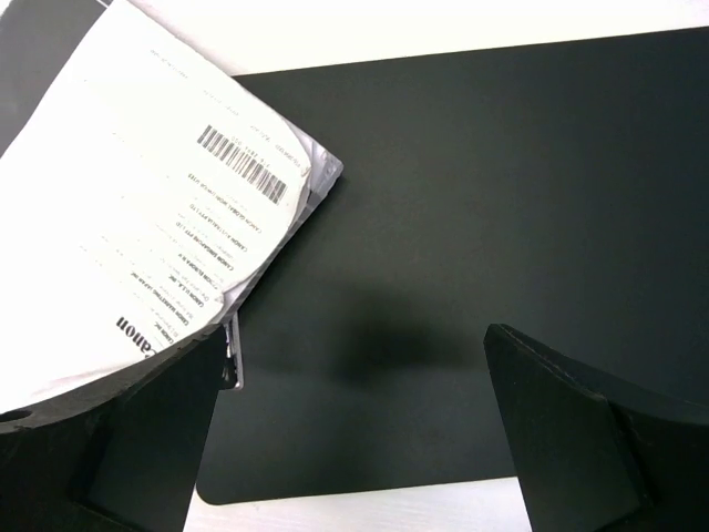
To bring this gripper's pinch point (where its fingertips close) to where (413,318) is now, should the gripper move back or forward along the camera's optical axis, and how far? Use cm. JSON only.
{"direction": "forward", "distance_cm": 6.4}

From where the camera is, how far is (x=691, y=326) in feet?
0.70

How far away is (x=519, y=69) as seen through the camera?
0.21 m

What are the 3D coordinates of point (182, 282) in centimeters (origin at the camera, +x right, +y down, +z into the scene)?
(-7.9, 0.6, 19.4)

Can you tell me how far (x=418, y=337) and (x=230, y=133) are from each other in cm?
12.8

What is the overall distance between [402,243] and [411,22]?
109 mm

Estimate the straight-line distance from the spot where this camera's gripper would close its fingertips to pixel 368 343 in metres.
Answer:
0.07

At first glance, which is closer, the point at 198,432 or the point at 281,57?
the point at 198,432

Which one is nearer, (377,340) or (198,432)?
(198,432)

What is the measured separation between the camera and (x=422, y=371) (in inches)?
8.40

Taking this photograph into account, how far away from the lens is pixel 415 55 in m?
0.21

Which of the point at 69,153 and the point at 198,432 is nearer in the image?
the point at 198,432

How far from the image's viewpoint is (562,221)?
212 millimetres

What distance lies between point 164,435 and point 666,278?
0.750ft

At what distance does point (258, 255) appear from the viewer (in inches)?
7.40

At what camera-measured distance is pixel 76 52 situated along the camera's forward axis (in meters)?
0.20

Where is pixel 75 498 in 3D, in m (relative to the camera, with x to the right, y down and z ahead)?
(-0.047, 0.038, 0.071)

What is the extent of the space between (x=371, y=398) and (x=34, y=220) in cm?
18.2

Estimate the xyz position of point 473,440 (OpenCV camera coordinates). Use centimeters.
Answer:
(5.6, 8.5, 21.4)

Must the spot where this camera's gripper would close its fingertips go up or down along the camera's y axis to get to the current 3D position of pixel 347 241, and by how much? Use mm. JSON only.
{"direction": "up", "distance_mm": 37}

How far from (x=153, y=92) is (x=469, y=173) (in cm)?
15.2

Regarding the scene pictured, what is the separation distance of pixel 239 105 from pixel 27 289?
0.437 feet

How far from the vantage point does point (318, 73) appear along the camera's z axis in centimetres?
21.2

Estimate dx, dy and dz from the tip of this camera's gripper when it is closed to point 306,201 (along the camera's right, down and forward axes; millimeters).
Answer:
(-21, -52, 36)

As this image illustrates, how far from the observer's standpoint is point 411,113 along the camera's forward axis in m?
0.21
